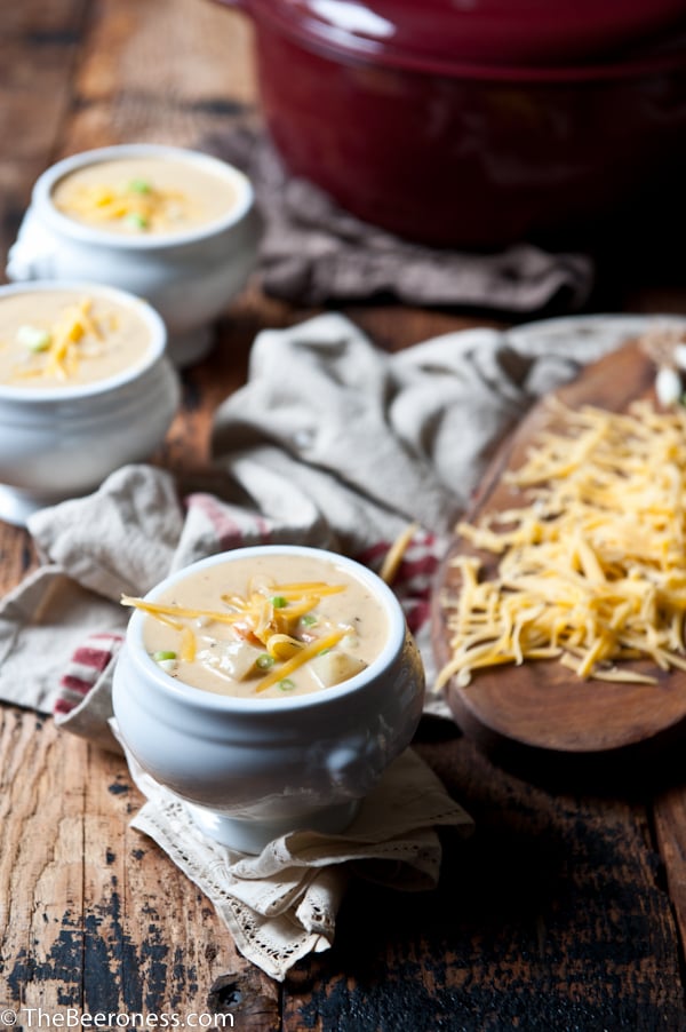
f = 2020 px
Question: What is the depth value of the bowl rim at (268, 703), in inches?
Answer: 30.6 in

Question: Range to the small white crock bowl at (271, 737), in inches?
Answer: 30.8 in

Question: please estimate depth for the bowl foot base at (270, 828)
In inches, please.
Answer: 33.2 in

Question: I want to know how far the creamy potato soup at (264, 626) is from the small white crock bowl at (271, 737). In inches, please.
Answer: 2.0 in

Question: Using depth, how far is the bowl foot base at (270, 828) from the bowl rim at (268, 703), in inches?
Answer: 3.4 in

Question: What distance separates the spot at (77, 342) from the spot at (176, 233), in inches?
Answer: 5.8 in

